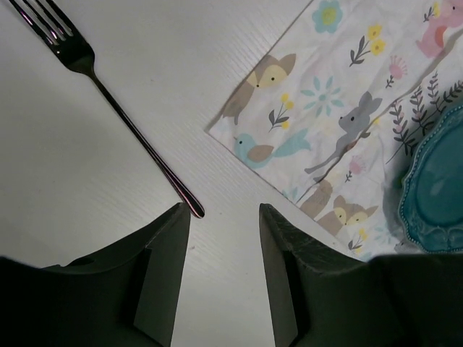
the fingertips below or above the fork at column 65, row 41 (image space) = below
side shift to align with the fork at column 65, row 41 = 111 mm left
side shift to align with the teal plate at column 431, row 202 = 243 mm right
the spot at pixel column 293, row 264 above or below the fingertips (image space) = below
